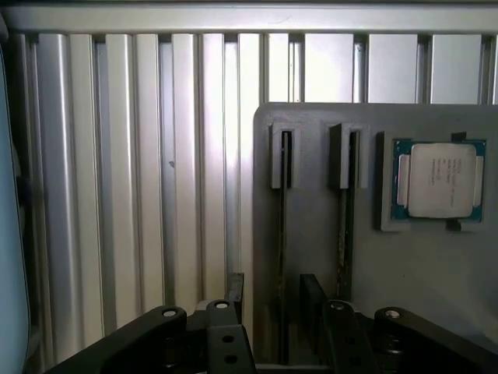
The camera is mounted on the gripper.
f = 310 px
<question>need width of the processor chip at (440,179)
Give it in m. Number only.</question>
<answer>0.050</answer>
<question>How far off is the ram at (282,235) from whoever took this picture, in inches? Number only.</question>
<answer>7.3</answer>
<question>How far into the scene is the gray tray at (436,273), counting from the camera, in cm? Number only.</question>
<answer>18.9</answer>
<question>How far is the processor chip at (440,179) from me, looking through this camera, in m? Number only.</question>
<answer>0.171</answer>
